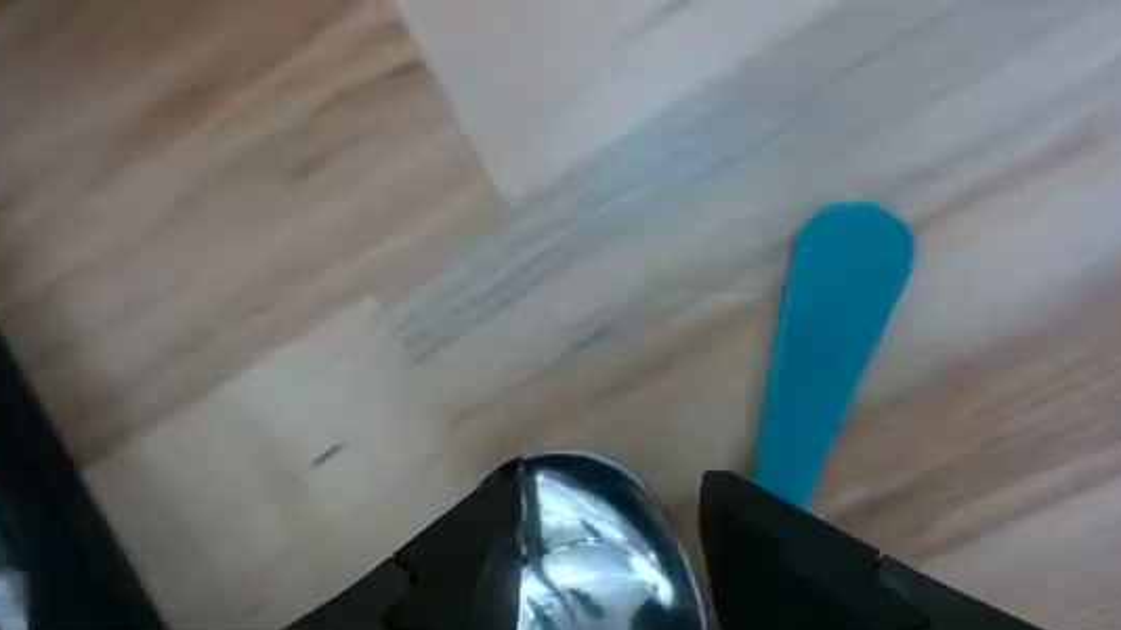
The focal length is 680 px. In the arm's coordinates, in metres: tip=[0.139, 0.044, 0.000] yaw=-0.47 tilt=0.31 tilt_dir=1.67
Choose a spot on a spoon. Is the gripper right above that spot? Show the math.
Spoon: pixel (590, 584)
Where the gripper would land: (615, 495)
Gap right in the picture: about -0.004 m
Gap up in the picture: about -0.014 m
Picture right, in the arm's axes = (cos(yaw), sin(yaw)) = (cos(-0.47), sin(-0.47)) = (0.892, -0.453)
Picture up, in the arm's axes = (-sin(yaw), cos(yaw)) = (0.453, 0.892)
Move = gap right * picture right + gap up * picture up = -0.004 * (0.892, -0.453) + (-0.014) * (0.453, 0.892) = (-0.010, -0.011) m
Goal = tip + move = (0.139, 0.044) + (-0.010, -0.011) = (0.129, 0.033) m
Length of the move = sqrt((-0.010)^2 + (-0.011)^2) = 0.015 m
Lined up (within 0.02 m)? 0.015 < 0.02, so yes
